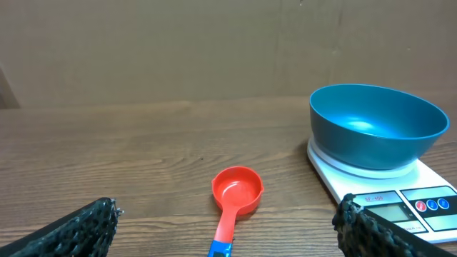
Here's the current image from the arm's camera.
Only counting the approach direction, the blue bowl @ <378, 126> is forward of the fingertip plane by 0.28 meters.
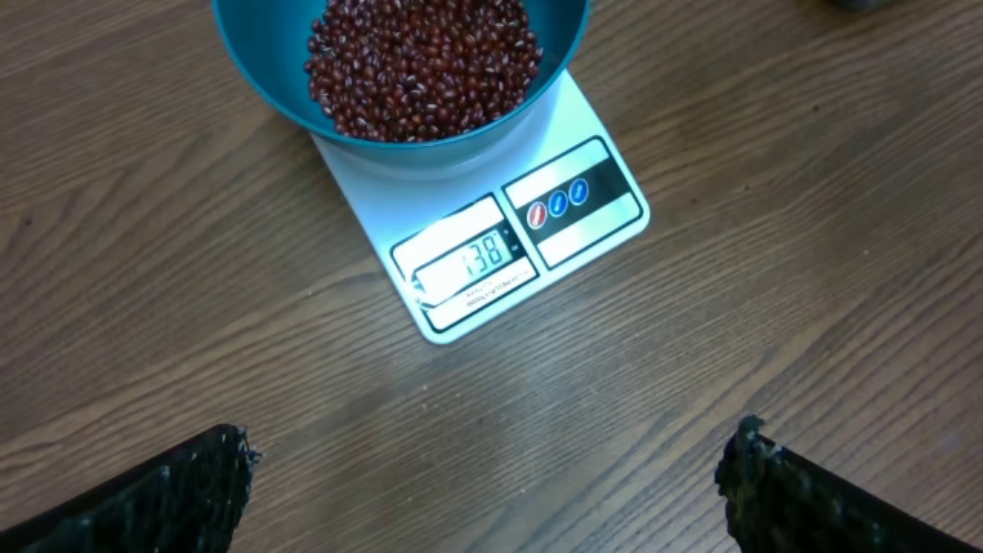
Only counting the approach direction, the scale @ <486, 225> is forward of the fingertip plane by 0.20 meters.
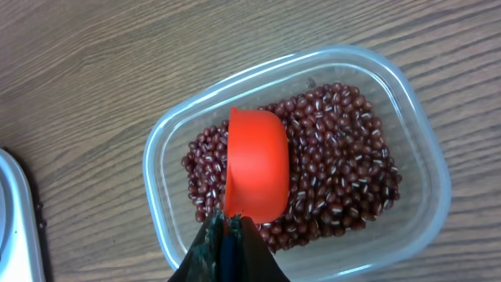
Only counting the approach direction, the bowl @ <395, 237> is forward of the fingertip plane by 0.03 meters.
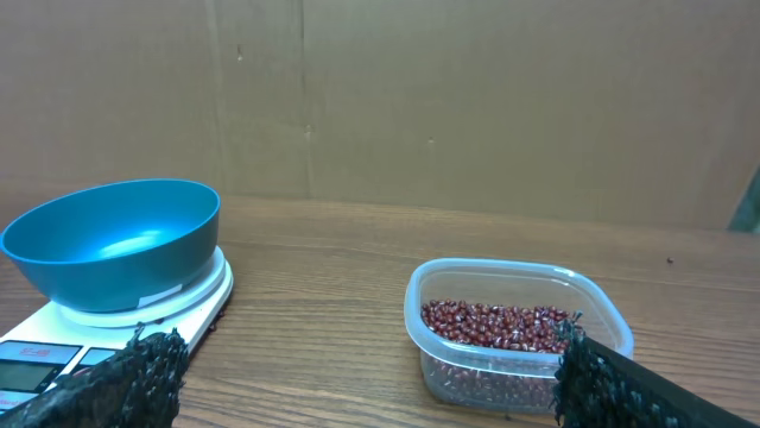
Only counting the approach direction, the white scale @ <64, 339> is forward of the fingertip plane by 0.17 meters.
